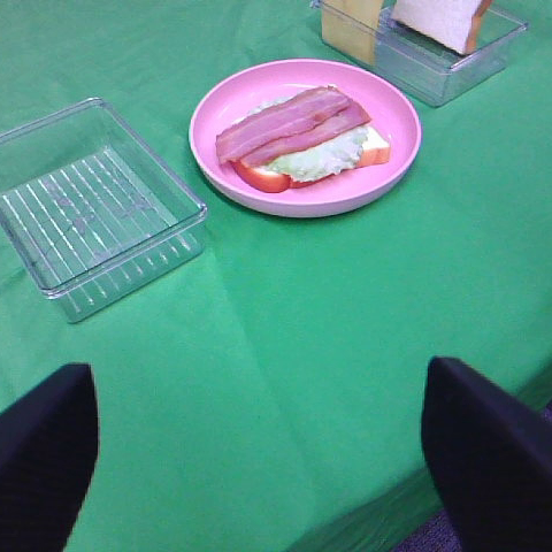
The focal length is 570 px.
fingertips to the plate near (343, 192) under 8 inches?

no

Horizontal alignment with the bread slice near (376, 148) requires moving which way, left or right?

Right, judging by the image.

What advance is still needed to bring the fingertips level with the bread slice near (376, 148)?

About 40.7 centimeters, forward only.

